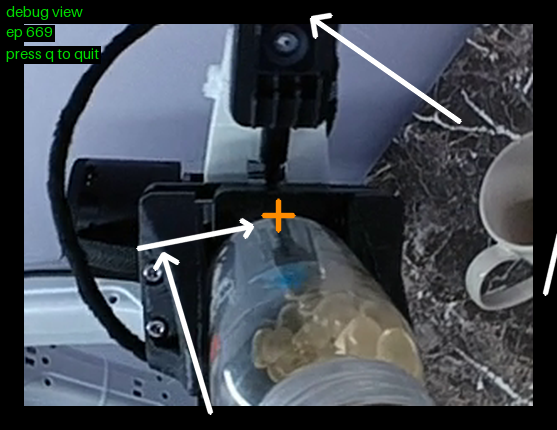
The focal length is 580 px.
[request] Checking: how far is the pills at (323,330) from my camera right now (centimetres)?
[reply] 11.8 centimetres or so.
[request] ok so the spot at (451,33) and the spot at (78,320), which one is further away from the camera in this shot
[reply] That would be the spot at (451,33).
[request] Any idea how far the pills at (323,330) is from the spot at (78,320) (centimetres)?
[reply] Around 27.8 centimetres.
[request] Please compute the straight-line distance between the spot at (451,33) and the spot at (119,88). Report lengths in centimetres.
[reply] My estimate is 43.0 centimetres.
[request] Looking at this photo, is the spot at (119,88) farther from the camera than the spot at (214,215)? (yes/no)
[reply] Yes
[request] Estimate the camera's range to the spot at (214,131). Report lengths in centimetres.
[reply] Estimated at 22.7 centimetres.
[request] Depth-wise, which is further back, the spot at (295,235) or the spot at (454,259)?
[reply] The more distant is the spot at (454,259).
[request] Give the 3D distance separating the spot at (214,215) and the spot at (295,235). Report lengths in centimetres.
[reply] Just about 5.0 centimetres.
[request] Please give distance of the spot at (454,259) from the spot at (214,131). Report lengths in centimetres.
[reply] I'd say 39.5 centimetres.
